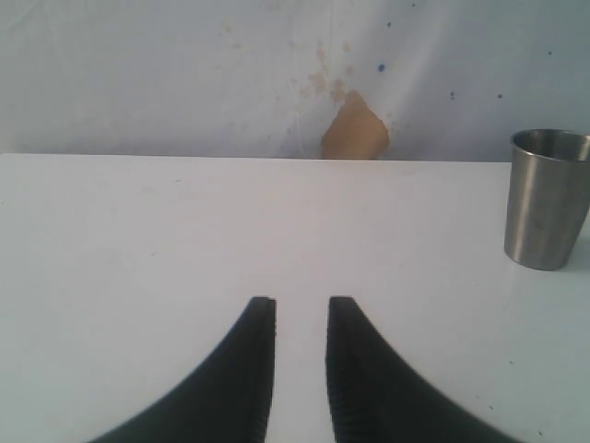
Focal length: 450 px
If the hand keeps moving straight where it points, how far until the fingertips are level with the tumbler, in millimetres? A rough figure will do.
Answer: 287 mm
In which lateral direction, left or right, does the tumbler sit relative to the gripper?
Answer: right
